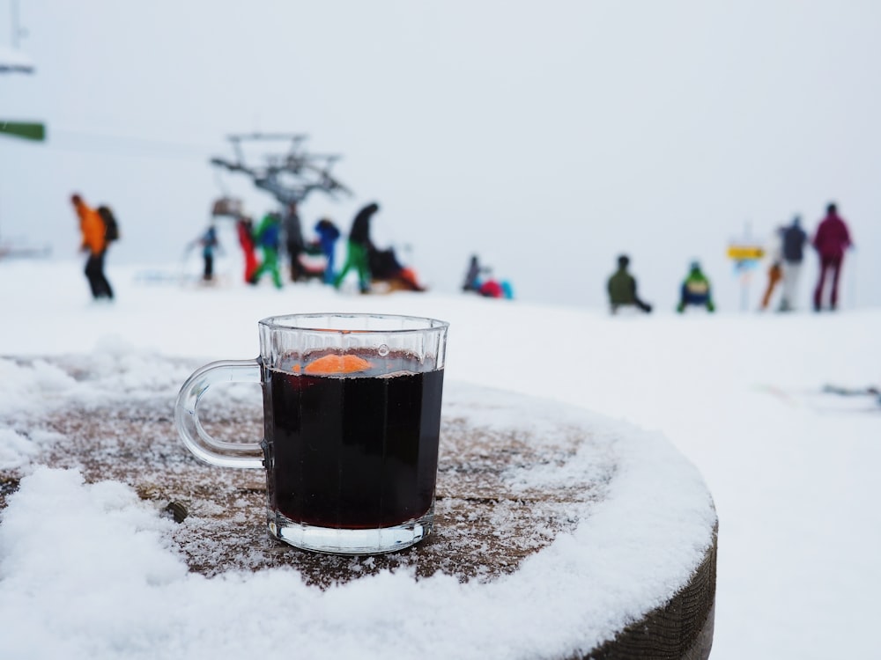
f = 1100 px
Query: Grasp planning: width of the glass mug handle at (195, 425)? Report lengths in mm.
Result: About 40 millimeters, judging by the image.
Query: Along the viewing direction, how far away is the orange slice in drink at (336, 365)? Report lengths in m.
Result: It's roughly 0.446 meters from the lens.
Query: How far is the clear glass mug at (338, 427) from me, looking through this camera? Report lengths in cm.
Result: The depth is 44.5 centimeters.
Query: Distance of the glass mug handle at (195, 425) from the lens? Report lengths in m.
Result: Estimated at 0.474 meters.
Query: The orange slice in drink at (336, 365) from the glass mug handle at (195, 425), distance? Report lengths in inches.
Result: That's roughly 2.9 inches.
